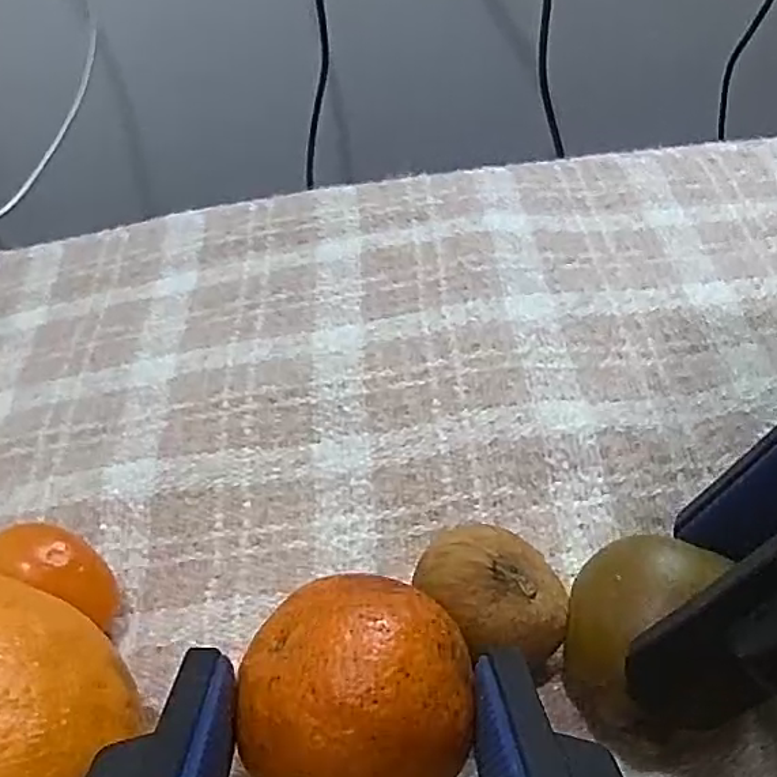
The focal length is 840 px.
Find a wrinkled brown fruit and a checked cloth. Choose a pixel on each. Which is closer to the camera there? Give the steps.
Wrinkled brown fruit: at (494, 595), depth ≈ 13.0 cm
Checked cloth: at (372, 316), depth ≈ 21.5 cm
Comparison: 13.0 < 21.5
Closer to the camera: wrinkled brown fruit
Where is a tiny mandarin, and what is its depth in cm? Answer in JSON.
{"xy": [55, 568], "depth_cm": 15.0}
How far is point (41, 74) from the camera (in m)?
0.392
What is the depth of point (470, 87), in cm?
42.0
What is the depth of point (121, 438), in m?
0.199
